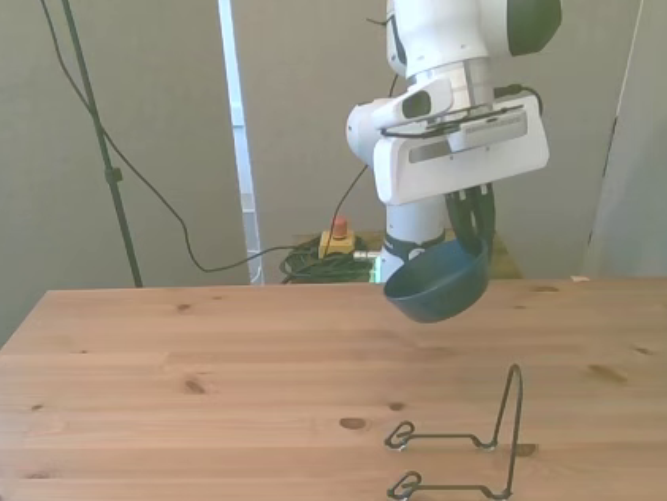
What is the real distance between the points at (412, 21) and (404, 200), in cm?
17.3
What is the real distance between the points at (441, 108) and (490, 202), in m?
0.121
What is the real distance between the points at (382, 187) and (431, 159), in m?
0.059
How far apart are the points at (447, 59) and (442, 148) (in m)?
0.086
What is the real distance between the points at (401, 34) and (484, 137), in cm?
13.6
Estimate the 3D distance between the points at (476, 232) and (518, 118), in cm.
12.8
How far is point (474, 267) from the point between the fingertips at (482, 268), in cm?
1.0
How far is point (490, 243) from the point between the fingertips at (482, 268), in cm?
3.1
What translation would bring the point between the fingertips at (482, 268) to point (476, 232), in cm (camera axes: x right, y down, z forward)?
-1.3, -3.8, -2.2
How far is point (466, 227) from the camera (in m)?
0.683
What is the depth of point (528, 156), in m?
0.681
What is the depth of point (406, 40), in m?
0.634
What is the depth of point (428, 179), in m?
0.653
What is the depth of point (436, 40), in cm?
61.4
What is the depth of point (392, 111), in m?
0.618
